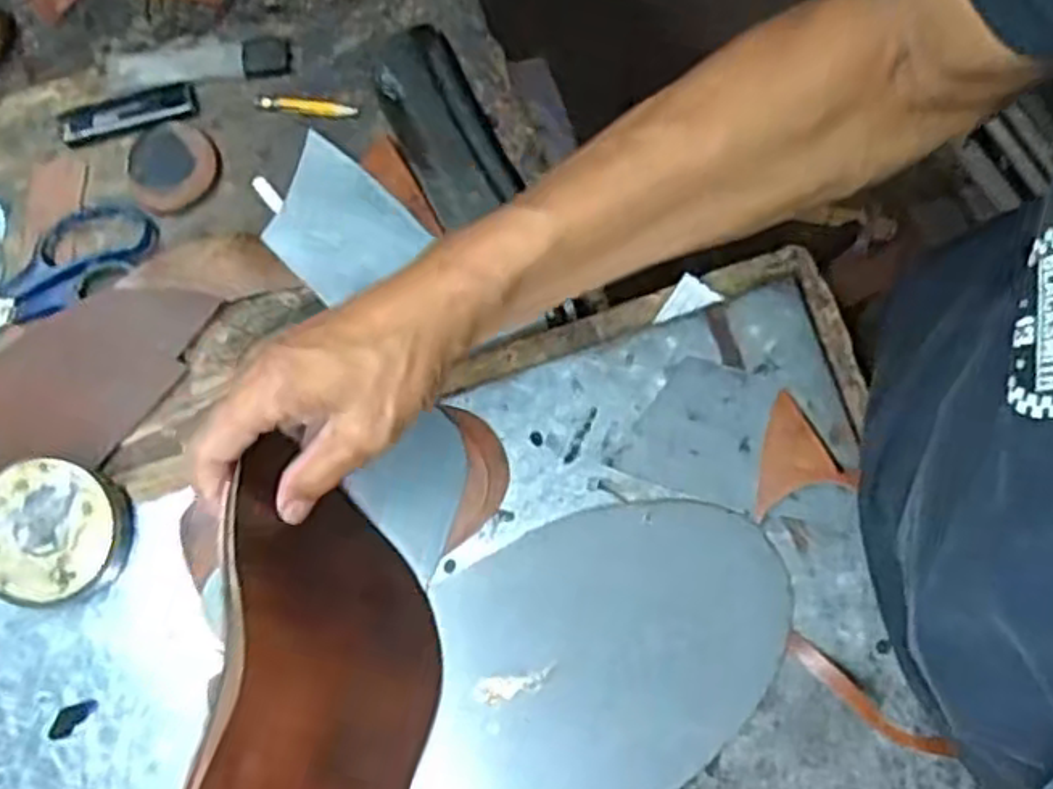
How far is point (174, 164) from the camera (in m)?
0.552
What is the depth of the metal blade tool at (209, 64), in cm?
57.5
